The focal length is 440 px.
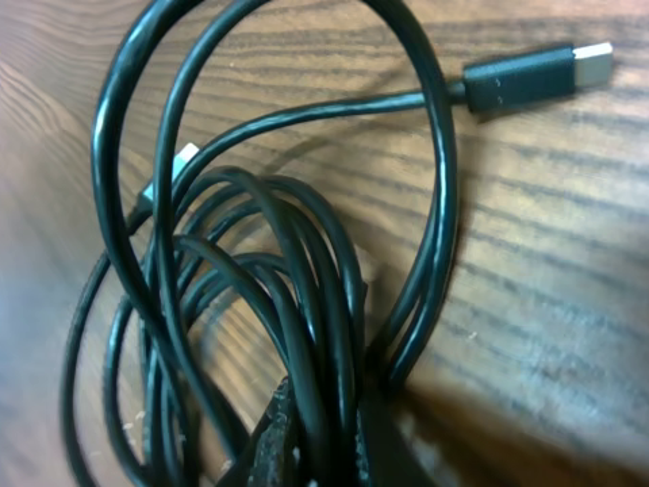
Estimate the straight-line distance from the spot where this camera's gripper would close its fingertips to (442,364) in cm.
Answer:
2.6

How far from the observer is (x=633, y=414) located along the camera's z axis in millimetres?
78

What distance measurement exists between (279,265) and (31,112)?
12.35 inches

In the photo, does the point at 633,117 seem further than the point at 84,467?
No

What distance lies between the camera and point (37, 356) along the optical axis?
24.9 cm

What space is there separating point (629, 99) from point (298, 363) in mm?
86

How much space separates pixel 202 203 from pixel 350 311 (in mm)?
80

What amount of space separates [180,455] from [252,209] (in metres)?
0.086

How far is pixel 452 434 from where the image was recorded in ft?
0.323

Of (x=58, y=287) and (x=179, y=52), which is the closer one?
(x=179, y=52)

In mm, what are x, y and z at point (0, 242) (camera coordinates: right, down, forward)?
(-232, -1, 323)

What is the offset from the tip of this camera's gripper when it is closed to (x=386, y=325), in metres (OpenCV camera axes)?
(0.011, -0.015, 0.011)

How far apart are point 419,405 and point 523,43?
3.57 inches

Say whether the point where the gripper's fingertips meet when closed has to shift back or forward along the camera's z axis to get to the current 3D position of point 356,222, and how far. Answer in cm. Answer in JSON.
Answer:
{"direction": "forward", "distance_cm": 3.1}

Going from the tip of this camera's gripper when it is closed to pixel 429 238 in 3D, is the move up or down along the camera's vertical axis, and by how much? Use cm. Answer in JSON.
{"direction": "up", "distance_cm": 3.5}

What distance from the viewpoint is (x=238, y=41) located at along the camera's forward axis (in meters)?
0.179

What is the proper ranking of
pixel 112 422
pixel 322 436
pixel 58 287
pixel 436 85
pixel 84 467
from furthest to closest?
pixel 58 287 > pixel 84 467 > pixel 112 422 > pixel 436 85 > pixel 322 436

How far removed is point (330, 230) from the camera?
0.110 meters

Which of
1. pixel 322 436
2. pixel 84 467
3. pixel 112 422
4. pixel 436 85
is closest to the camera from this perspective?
pixel 322 436

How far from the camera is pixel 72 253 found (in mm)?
242

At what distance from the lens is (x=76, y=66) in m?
0.290

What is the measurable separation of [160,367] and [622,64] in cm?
15.6

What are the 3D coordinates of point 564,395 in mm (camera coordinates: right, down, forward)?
(48, 31, 86)

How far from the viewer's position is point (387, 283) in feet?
0.379

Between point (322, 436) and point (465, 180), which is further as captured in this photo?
point (465, 180)

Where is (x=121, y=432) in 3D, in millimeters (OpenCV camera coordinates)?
(-77, 72, 169)

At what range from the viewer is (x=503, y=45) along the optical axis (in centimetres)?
10.7
